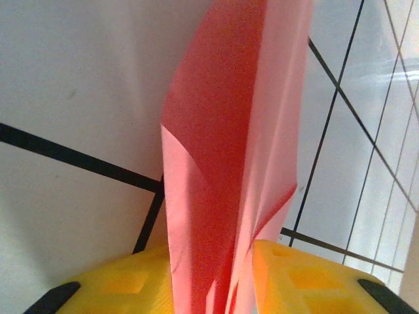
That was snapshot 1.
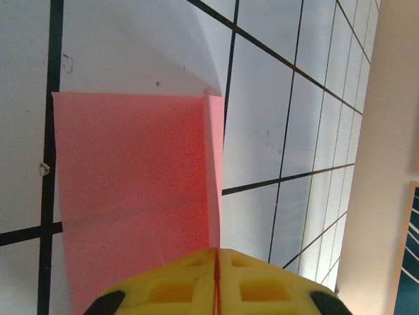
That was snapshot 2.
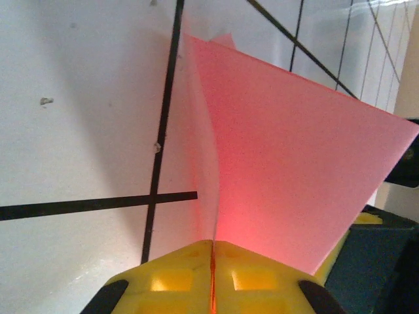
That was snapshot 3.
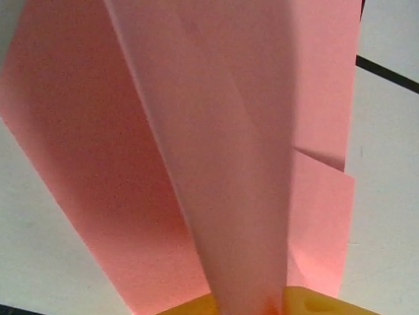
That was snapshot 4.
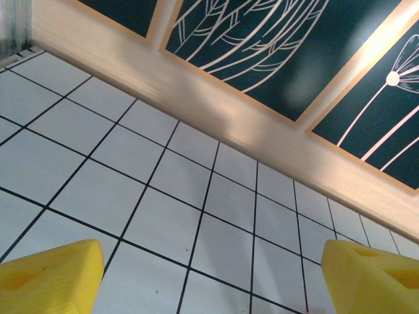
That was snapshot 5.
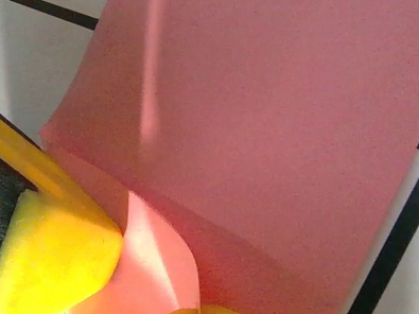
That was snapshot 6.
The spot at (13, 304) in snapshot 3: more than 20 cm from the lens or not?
no
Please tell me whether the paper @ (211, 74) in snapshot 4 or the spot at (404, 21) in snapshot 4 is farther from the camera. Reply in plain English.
It would be the spot at (404, 21) in snapshot 4.
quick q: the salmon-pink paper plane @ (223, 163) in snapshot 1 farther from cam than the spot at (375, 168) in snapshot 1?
no
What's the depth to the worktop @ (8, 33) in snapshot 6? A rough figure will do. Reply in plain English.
It's about 15 cm away.
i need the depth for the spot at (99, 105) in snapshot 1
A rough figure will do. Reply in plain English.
Looks like 7 cm.
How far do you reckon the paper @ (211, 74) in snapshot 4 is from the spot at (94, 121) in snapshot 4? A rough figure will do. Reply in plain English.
Around 3 cm, point to point.
